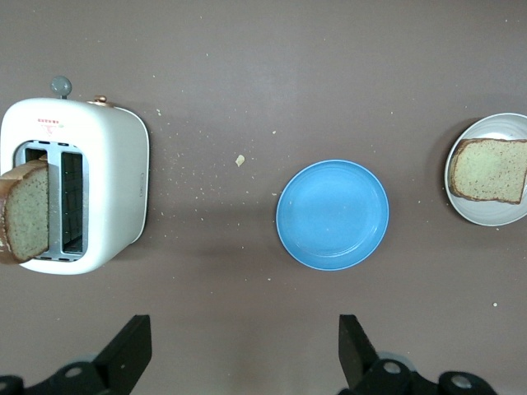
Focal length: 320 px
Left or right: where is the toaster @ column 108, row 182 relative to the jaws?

Left.

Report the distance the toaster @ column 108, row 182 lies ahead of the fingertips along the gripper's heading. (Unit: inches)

9.4 in.

